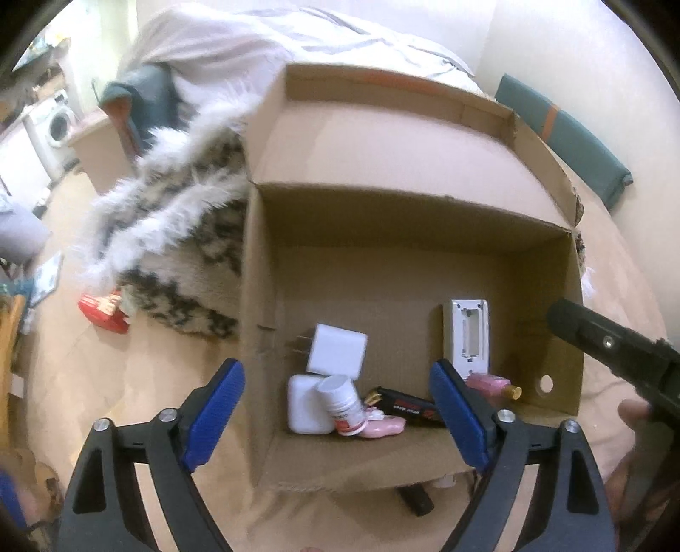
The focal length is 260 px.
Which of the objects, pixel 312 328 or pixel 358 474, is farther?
pixel 312 328

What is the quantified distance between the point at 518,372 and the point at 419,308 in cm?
15.2

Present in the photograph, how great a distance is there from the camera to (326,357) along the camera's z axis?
20.3 centimetres

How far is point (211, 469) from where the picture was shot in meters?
0.172

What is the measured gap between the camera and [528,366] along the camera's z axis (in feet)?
0.742

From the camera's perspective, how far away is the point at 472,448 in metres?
0.063

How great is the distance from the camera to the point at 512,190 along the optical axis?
0.585 ft

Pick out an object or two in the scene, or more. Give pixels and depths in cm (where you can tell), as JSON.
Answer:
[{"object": "white pill bottle", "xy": [342, 397], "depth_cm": 18.0}, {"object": "gold cap", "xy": [514, 392], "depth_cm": 15.8}, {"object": "red packet", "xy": [104, 312]}, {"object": "teal headboard", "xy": [561, 136]}, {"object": "pink clip", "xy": [385, 427], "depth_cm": 19.4}, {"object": "white battery case", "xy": [468, 336], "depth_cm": 22.9}]

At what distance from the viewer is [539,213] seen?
0.168m

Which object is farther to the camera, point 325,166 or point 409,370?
point 409,370

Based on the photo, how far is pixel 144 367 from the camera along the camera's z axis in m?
0.212

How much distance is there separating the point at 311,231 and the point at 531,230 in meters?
0.194

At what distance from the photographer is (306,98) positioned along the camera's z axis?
23.0 centimetres

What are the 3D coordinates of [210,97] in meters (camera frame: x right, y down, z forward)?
(-0.204, -0.307, 0.299)

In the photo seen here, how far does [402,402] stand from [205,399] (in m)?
0.180

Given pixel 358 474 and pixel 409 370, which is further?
pixel 409 370

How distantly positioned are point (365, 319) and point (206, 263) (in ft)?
0.489

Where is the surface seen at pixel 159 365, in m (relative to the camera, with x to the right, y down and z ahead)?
(-0.183, 0.079, 0.215)
